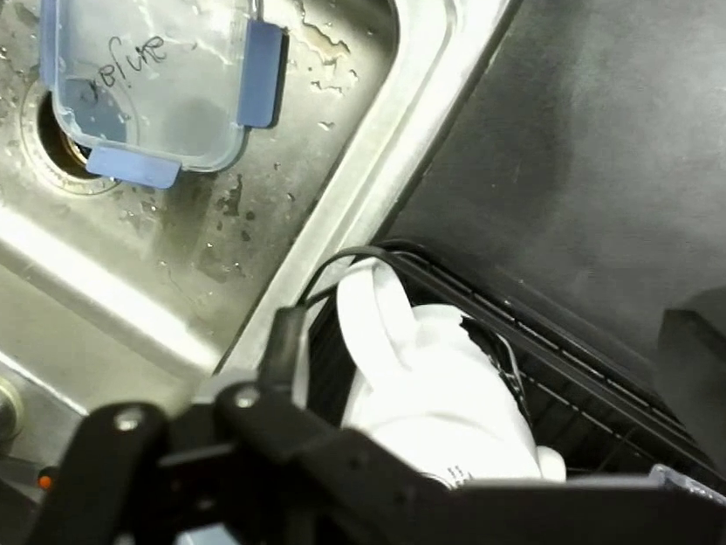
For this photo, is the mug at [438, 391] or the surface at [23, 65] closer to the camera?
the mug at [438, 391]
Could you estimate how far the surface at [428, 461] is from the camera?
roughly 8.6 inches
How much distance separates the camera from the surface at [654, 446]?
roughly 13.5 inches
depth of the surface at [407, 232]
roughly 15.2 inches
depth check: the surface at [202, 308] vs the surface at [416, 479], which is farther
the surface at [202, 308]
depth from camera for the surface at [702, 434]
roughly 5.5 inches
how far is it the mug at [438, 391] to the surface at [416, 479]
roughly 6.7 inches
